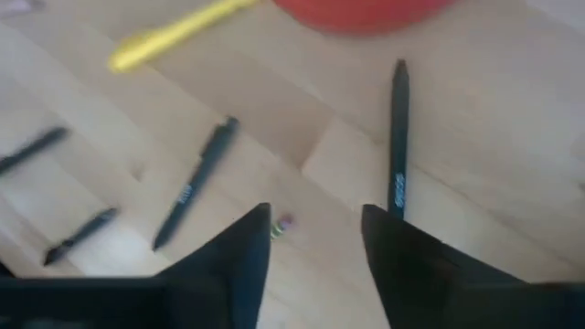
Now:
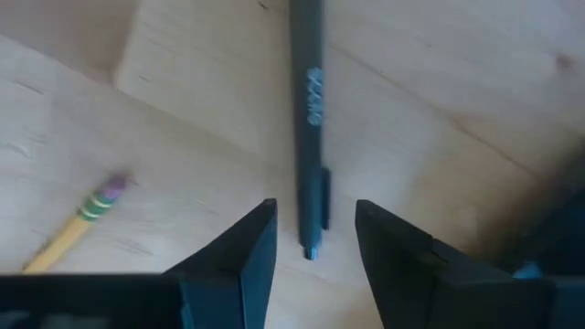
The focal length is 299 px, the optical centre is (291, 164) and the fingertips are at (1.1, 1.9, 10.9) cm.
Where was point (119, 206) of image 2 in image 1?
[286, 233]
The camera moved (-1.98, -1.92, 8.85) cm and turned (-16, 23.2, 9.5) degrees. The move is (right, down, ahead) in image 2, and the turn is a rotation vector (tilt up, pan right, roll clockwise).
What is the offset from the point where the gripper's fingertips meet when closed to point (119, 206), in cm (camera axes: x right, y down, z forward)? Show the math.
Match in image 1: (286, 233)
Lens distortion: small
With the camera's turn undone = (286, 233) rotated by (16, -23.2, -9.5) degrees = (164, 160)
Disparity in y = 160 - 206 = -46 px
Pixels from centre = 160 - 164 = -4 px
Depth = (focal length * move down - pixels from centre * move ahead) / disparity = (299 * (-1.92) - (-4) * 8.85) / (-46) = (-574.08 - (-35.4)) / (-46) = -538.68 / (-46) = 11.7 cm
Right of the camera = (x - centre x) * depth / focal length = (119 - 291) * 11.7 / 299 = -6.7 cm
Down from the camera = (y - centre y) * depth / focal length = (206 - 164) * 11.7 / 299 = 1.6 cm
Offset = (right, down, depth) - fingertips = (-6.7, 1.6, 11.7) - (1.1, 1.9, 10.9) = (-7.8, -0.3, 0.8) cm
If I closed now, would that point be between the fingertips? no
